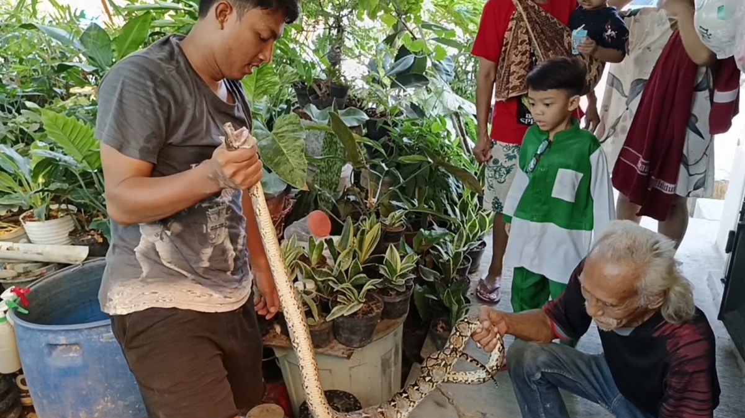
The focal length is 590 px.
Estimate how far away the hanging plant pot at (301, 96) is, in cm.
281.4
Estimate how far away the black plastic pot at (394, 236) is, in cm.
239.1
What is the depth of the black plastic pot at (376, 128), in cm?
300.4
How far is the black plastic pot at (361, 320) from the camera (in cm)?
189.2
